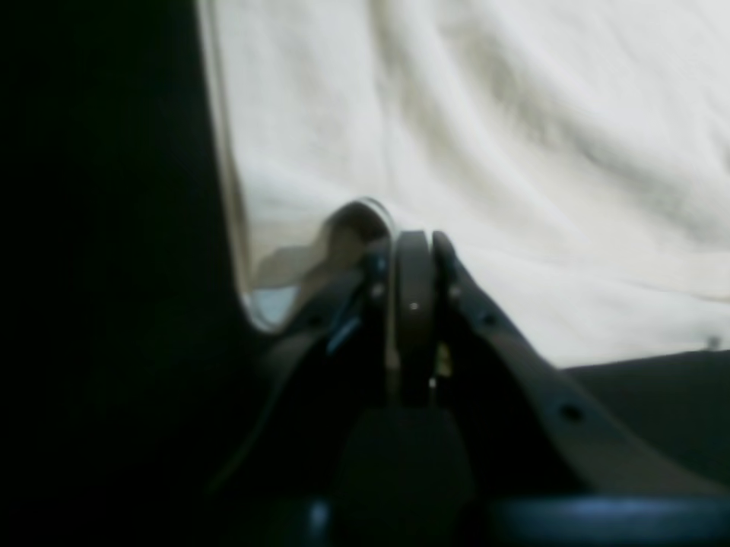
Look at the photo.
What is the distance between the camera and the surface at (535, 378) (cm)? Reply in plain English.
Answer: It's roughly 7 cm from the lens.
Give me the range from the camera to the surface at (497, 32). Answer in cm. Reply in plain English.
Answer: 19 cm from the camera.
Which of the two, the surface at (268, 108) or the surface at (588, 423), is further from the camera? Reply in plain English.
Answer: The surface at (268, 108) sits farther back.
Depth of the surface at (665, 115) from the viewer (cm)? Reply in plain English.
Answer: Looks like 23 cm.
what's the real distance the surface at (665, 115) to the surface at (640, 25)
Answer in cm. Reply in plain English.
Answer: About 5 cm.
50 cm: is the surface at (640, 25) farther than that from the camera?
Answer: no
